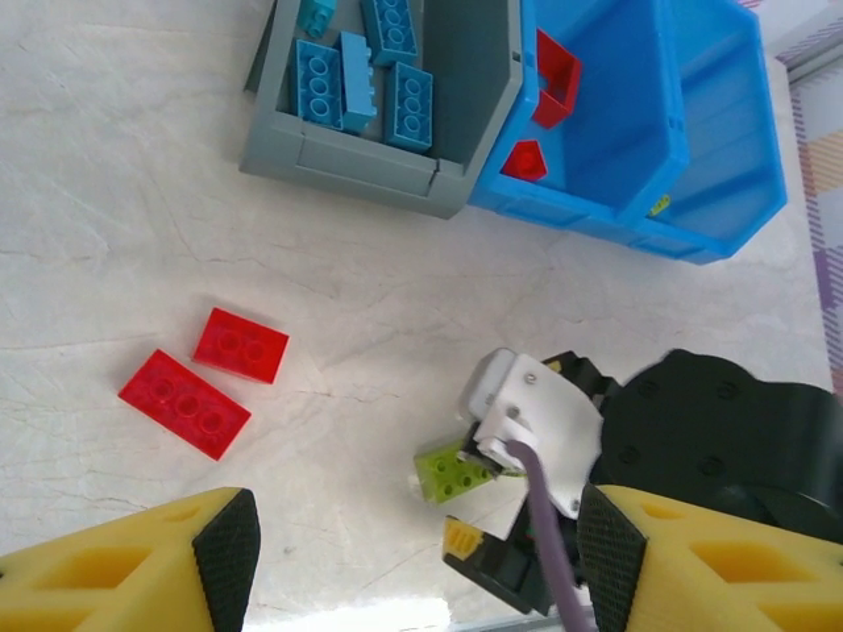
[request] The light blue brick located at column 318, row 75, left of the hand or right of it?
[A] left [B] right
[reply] A
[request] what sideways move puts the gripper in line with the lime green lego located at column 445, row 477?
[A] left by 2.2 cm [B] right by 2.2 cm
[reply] B
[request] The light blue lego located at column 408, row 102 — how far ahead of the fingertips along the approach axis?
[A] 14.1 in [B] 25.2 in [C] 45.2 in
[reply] A
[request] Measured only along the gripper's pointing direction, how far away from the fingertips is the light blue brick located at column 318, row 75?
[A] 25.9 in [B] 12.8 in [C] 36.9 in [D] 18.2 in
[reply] B
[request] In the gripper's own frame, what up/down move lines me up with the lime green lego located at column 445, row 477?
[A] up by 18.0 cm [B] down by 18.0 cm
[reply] B
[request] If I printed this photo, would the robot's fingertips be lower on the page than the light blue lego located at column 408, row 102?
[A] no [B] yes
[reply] B
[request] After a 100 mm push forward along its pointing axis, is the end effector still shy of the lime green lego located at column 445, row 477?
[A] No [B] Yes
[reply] B
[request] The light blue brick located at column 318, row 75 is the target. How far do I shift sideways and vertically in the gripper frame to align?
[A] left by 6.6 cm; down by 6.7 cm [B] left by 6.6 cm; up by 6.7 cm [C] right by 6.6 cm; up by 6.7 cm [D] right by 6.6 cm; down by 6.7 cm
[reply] B
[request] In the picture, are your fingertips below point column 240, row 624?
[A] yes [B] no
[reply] B
